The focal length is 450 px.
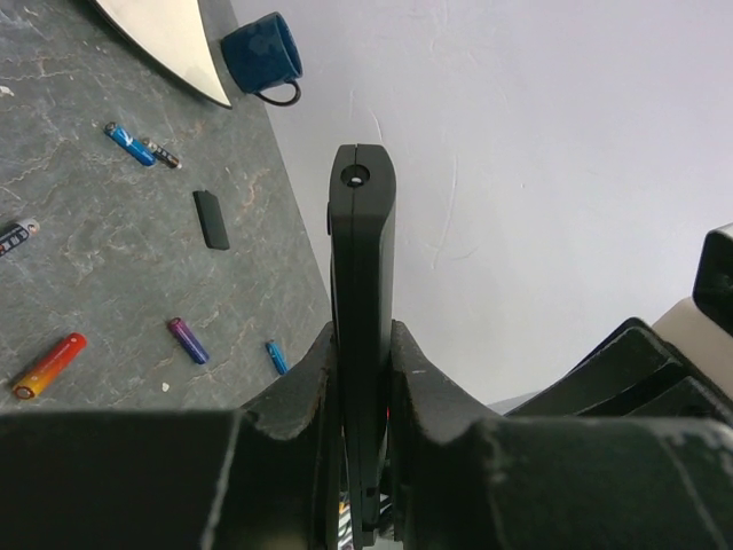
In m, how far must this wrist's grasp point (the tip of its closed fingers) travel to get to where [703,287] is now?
0.135

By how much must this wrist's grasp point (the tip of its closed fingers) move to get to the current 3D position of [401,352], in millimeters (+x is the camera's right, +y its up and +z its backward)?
(9, 0, 36)

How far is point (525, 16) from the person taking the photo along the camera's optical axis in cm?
71.1

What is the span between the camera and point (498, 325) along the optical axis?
0.806 meters

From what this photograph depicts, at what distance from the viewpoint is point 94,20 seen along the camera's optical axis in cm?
35.5

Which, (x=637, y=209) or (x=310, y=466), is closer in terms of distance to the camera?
(x=310, y=466)

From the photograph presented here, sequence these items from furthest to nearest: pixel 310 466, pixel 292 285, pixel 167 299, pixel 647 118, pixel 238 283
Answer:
pixel 647 118 → pixel 292 285 → pixel 238 283 → pixel 167 299 → pixel 310 466

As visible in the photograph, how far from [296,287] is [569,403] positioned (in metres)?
0.496

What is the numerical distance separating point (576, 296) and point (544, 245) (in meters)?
0.107

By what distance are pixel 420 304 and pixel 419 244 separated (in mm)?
108

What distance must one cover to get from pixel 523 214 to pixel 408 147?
0.229 metres

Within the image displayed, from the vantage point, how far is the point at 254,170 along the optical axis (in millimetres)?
606

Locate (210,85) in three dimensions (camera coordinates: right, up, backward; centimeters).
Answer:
(-18.1, 21.1, -49.3)

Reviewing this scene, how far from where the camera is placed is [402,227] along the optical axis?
78.7 cm

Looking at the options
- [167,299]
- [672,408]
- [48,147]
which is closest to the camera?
[672,408]

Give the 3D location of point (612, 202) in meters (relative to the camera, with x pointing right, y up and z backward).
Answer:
(0.399, 0.123, -0.746)

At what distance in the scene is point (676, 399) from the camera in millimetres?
155

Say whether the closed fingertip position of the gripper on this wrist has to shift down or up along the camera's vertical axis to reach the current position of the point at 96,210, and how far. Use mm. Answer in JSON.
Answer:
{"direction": "up", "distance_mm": 63}

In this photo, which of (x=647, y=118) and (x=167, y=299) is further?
(x=647, y=118)

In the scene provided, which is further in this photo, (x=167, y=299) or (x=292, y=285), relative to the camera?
(x=292, y=285)

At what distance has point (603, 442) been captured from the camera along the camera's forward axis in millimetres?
32

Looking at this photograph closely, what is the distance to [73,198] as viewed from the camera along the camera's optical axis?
0.280 meters

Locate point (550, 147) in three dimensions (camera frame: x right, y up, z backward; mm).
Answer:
(293, 214, -742)

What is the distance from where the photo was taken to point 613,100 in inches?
28.25

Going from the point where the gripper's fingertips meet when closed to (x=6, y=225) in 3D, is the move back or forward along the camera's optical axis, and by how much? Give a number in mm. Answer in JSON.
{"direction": "forward", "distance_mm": 82}

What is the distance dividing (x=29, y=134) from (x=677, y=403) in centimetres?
35.0

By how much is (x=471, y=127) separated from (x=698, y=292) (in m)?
0.629
